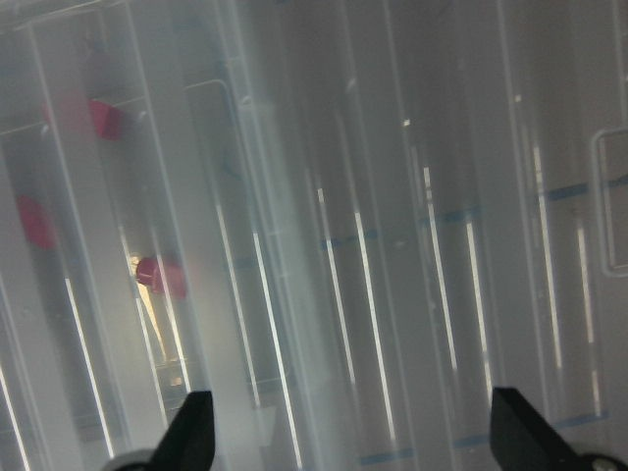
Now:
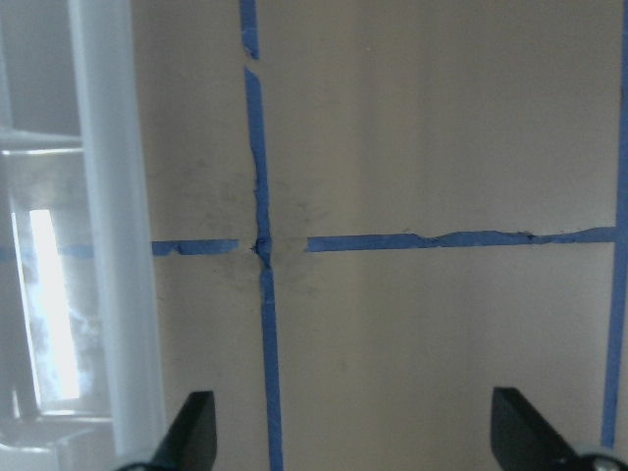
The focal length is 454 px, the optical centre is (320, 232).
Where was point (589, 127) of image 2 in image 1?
out of view
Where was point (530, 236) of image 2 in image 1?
out of view
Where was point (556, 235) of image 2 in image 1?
out of view
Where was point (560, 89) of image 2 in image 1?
out of view
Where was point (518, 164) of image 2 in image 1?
out of view
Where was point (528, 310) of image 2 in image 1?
out of view
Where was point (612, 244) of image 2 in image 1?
out of view
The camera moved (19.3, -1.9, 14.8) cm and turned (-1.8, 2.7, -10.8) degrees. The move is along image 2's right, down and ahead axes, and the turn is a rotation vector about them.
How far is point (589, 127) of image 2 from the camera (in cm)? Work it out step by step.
In image 1: out of view, so can't triangulate
Estimated depth ≈ 28.6 cm
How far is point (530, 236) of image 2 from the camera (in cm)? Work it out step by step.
In image 1: out of view, so can't triangulate
Estimated depth ≈ 29.8 cm
